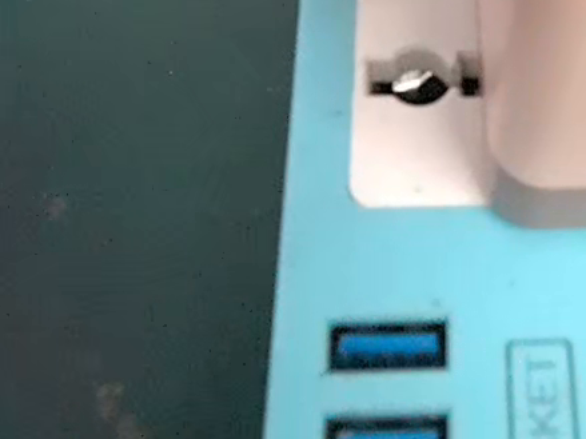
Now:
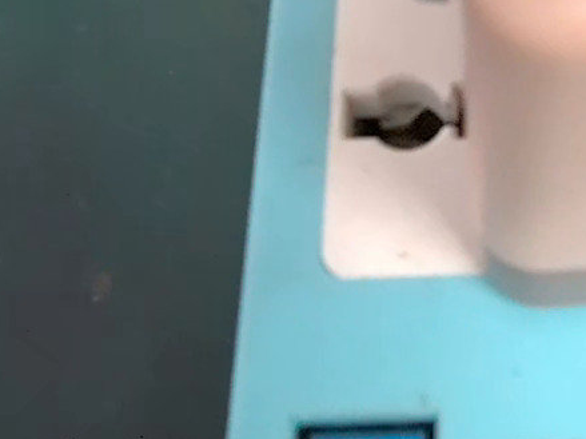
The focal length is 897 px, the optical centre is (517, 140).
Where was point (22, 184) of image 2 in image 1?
out of view
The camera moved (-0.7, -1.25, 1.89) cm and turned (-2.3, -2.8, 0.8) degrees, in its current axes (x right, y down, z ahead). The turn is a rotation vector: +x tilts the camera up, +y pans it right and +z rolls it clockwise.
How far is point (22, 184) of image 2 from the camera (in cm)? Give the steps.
In image 1: out of view, so can't triangulate
Estimated depth ~ 12.0 cm
